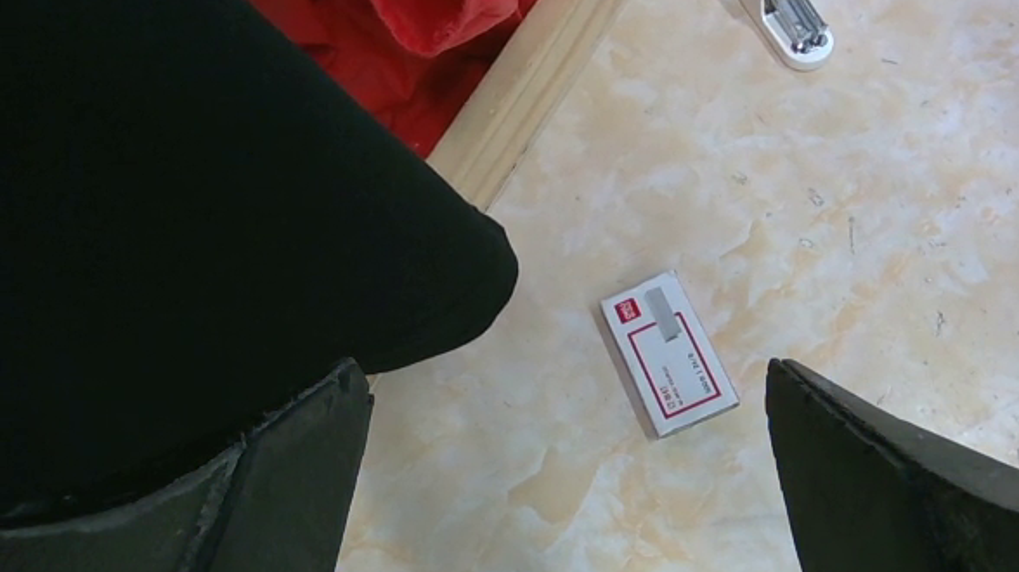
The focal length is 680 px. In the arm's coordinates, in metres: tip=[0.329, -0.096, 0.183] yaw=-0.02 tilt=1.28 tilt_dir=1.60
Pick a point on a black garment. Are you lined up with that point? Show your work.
Black garment: pixel (141, 56)
Spot straight below the gripper: (629, 481)
Error right in the picture ≈ -0.049 m
Error up in the picture ≈ 0.027 m
Picture right, in the arm's axes = (cos(yaw), sin(yaw)) = (cos(-0.02), sin(-0.02)) = (1.000, -0.020)
Picture up, in the arm's axes = (-sin(yaw), cos(yaw)) = (0.020, 1.000)
Move = error right × picture right + error up × picture up = -0.049 × (1.000, -0.020) + 0.027 × (0.020, 1.000) = (-0.048, 0.028) m
New position = tip + move = (0.329, -0.096) + (-0.048, 0.028) = (0.281, -0.068) m
Distance to move = √((-0.048)² + 0.028²) = 0.056 m
Lined up (within 0.02 m)? 0.056 ≥ 0.02, so no
